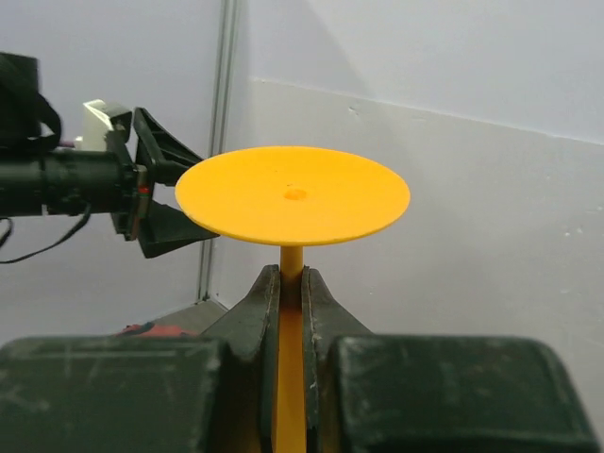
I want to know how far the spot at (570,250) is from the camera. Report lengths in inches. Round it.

20

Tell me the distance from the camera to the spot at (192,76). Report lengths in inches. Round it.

33

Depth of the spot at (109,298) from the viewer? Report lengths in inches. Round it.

34

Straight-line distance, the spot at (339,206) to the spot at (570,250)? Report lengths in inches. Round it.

21

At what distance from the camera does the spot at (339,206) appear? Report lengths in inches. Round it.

4

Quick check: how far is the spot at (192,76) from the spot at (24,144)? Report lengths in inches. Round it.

25

